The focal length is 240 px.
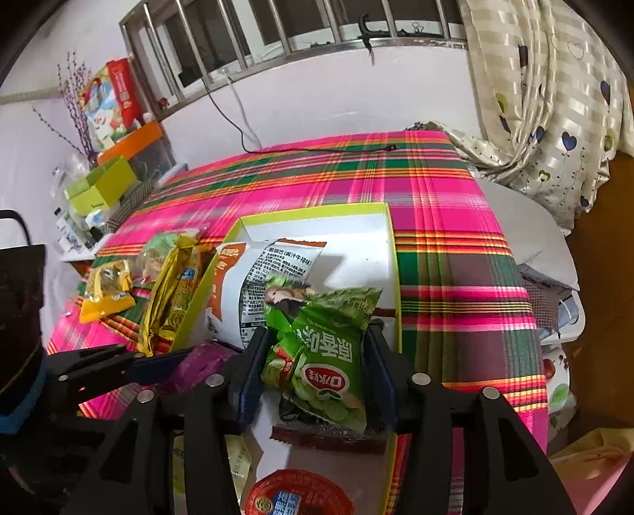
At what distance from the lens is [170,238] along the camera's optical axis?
0.263m

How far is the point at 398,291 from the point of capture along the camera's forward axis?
0.140 m

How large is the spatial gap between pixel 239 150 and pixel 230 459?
82.0cm

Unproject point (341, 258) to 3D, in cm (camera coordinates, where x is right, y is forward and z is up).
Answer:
(2.2, 21.4, 1.0)

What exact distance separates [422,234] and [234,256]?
0.169 metres

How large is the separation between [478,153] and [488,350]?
0.567 m

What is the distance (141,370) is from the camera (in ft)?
0.376

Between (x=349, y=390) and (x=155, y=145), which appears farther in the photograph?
(x=155, y=145)

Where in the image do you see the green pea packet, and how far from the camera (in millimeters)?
(317,357), 101 millimeters

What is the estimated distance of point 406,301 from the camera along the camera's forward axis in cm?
17.3

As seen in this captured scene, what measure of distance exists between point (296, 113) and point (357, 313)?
2.199 feet

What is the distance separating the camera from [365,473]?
3.92 inches

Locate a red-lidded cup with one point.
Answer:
[297, 495]

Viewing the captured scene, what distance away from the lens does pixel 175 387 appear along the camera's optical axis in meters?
0.125

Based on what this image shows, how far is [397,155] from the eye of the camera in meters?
0.348

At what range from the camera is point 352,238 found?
0.741 ft

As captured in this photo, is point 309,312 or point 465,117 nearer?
point 309,312

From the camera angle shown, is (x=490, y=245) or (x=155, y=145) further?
(x=155, y=145)

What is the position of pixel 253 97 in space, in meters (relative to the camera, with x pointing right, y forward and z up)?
(-0.185, 0.569, 0.506)
